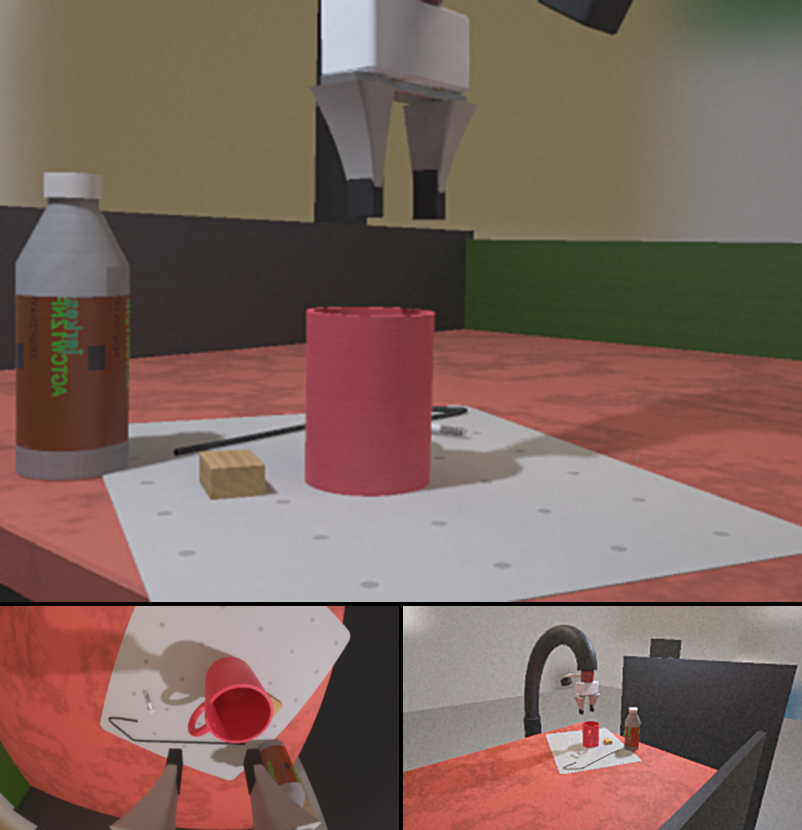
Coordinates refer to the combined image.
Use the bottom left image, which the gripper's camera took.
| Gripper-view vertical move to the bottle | down |
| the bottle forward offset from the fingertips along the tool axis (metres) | 0.07 |
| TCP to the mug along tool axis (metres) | 0.12 |
